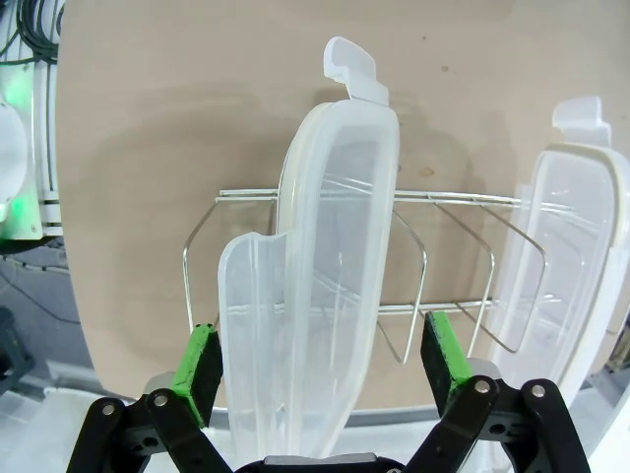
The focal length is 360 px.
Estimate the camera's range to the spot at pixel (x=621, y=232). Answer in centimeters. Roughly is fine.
10cm

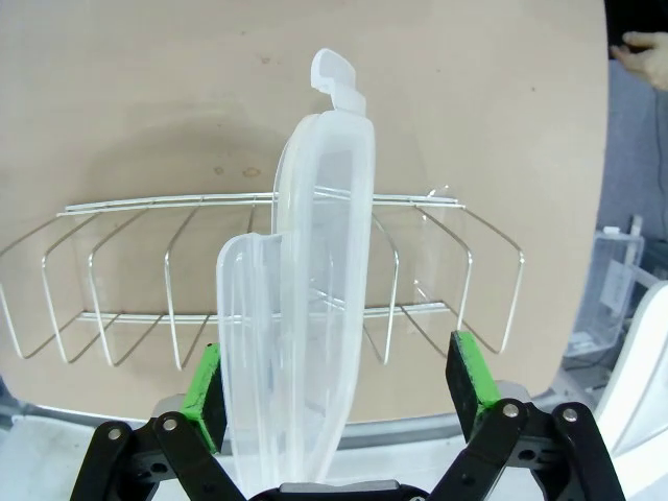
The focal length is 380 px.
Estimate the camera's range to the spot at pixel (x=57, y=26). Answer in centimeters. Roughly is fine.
19cm

